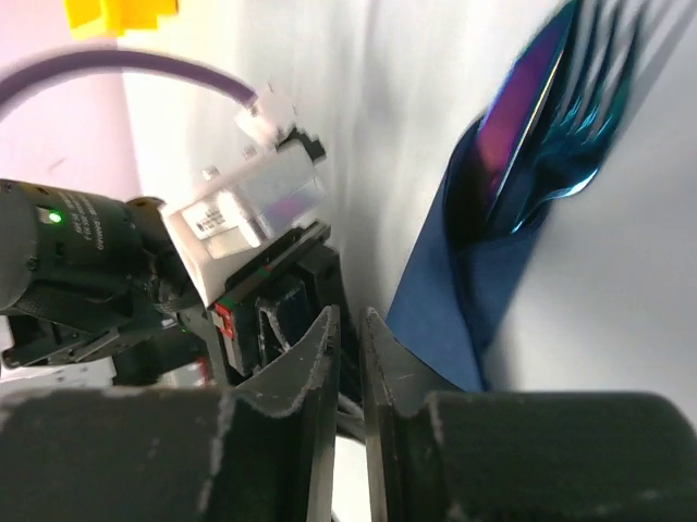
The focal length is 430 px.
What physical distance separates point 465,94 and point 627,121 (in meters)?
0.059

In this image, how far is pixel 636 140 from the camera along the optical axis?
0.118m

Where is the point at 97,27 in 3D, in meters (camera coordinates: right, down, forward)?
(-0.231, -0.214, 0.381)

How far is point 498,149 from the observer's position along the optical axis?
0.489ft

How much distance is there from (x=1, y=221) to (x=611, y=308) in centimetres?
23.1

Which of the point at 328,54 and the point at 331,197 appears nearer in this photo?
the point at 328,54

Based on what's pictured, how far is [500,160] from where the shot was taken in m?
0.150

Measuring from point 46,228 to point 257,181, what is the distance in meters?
0.102

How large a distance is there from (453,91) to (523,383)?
0.392 feet

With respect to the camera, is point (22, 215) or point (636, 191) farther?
point (22, 215)

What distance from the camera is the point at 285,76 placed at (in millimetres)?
259

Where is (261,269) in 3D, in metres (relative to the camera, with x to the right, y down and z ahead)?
(-0.041, 0.002, 0.193)

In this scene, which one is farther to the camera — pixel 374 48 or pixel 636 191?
pixel 374 48

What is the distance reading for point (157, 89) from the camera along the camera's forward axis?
0.500 m

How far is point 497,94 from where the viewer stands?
14.3cm

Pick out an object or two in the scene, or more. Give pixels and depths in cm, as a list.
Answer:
- utensils [522,100]: 13.6 cm

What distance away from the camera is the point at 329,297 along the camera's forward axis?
21.3cm

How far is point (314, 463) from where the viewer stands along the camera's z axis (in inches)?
3.07
